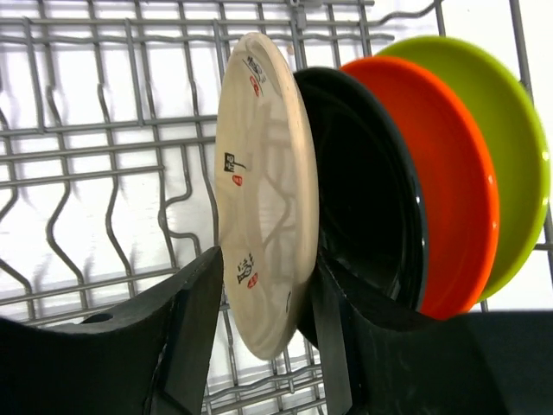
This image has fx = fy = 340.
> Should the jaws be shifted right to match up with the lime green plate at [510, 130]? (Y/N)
Y.
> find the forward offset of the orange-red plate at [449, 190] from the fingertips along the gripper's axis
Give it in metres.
0.015 metres.
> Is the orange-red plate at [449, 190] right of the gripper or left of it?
Right.
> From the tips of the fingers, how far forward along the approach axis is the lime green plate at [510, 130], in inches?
1.3 inches.
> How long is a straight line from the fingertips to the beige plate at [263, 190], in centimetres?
3.0 centimetres.
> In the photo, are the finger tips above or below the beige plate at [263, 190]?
Below.
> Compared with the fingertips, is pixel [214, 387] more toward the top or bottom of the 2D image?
Bottom.
